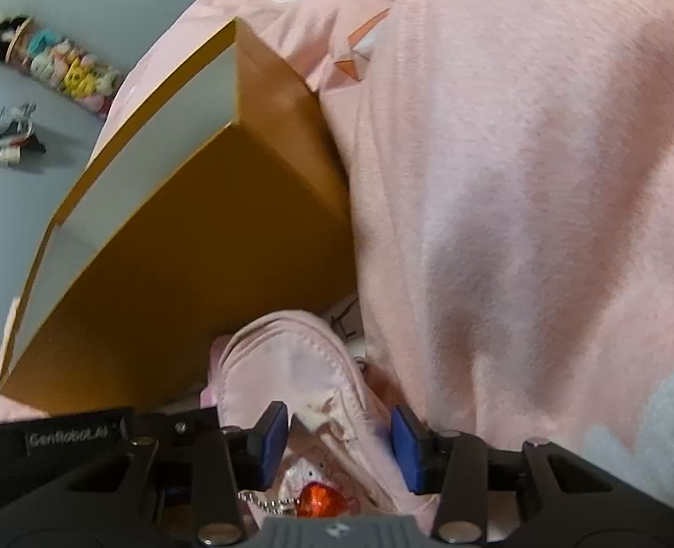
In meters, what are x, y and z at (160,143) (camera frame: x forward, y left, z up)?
(0.342, 0.163, 0.125)

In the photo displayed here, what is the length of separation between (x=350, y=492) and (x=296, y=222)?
0.118 m

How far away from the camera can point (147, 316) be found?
0.213 metres

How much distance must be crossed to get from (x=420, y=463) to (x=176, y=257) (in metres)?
0.150

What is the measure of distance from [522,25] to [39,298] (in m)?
0.414

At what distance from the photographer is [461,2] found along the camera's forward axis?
3.92 inches

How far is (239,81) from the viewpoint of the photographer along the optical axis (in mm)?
179

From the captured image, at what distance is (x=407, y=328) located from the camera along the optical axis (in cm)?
16.5

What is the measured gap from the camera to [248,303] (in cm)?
22.2

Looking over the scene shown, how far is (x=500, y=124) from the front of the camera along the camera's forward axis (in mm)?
87

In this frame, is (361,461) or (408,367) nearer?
(361,461)

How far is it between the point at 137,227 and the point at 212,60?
20.4 cm

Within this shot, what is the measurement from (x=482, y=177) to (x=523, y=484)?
7.1 cm

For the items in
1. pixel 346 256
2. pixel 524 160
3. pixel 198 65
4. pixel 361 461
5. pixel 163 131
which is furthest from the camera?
pixel 163 131

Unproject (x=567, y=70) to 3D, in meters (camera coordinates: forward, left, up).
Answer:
(0.071, -0.050, 0.046)

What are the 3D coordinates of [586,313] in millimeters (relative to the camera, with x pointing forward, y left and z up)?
(82, -58, -8)

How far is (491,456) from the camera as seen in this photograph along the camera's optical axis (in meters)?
0.080

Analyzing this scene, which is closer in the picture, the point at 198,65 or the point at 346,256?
the point at 346,256

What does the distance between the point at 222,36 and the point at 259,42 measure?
1.58 inches

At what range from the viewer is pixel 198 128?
342 mm

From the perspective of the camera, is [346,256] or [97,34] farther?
[97,34]

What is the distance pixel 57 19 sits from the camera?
4.610 feet

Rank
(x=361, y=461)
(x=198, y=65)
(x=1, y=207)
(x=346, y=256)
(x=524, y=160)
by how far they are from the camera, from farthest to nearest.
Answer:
1. (x=1, y=207)
2. (x=198, y=65)
3. (x=346, y=256)
4. (x=361, y=461)
5. (x=524, y=160)
